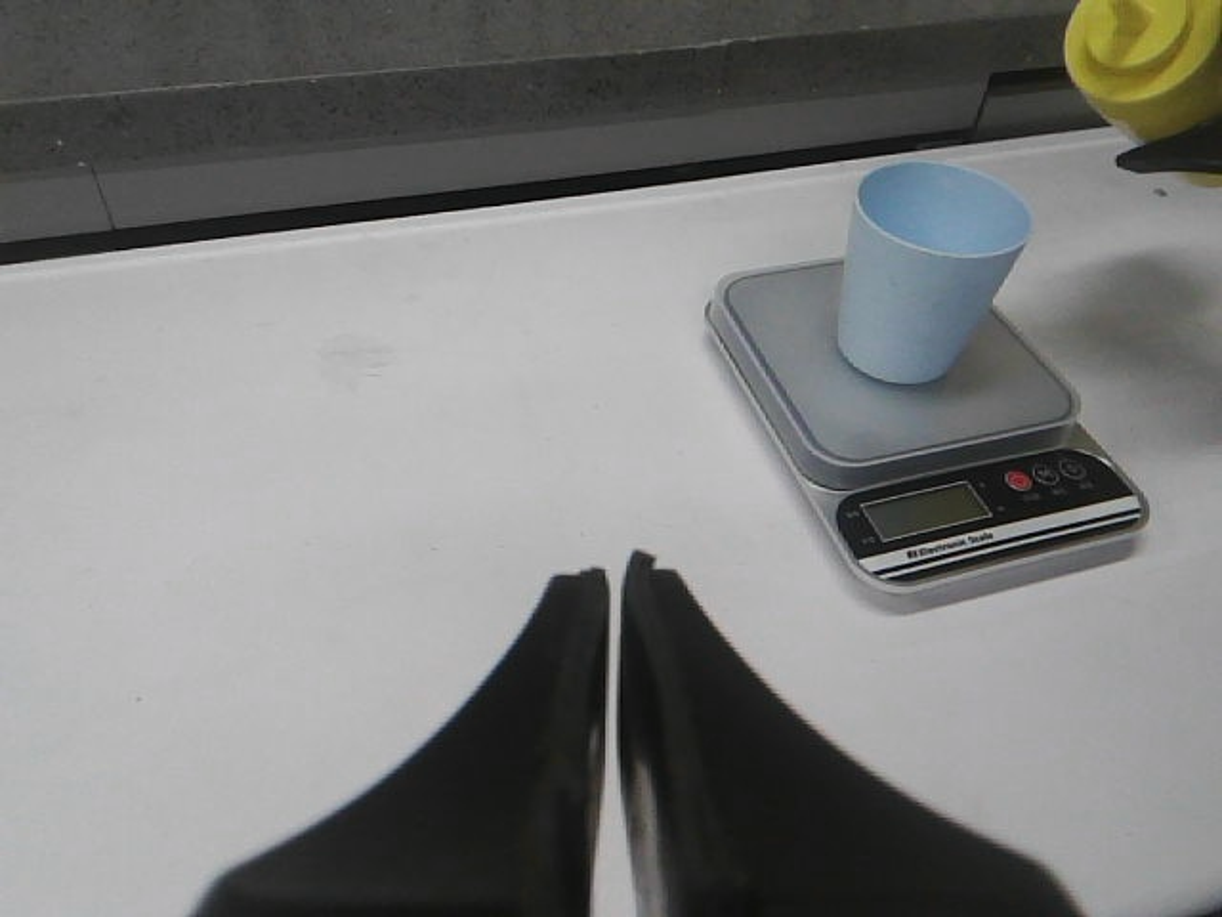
Query: If I'm facing the camera, should I look to my right or left of the cup to find the yellow bottle at (1142,58)?
(1) left
(2) right
Result: 1
Query: Shove the yellow bottle at (1142,58) away from the cup: does it go right or left in this picture?
(1) left
(2) right
Result: 2
